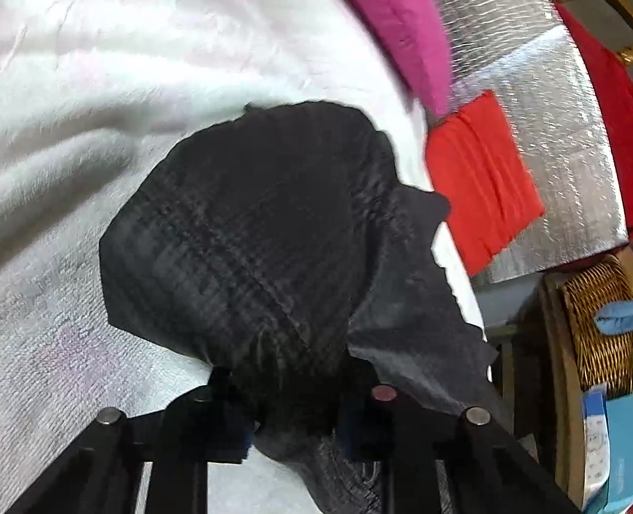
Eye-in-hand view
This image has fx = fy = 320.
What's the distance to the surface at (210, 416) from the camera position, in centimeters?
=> That's 7.5 centimeters.
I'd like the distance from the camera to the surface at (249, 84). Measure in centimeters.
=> Roughly 22.0 centimeters.
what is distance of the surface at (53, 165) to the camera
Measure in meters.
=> That's 0.091 meters.
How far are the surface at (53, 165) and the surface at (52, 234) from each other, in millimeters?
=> I'd say 29 millimeters.
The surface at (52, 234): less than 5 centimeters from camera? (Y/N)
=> N.
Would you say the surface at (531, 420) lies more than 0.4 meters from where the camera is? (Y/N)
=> Y.
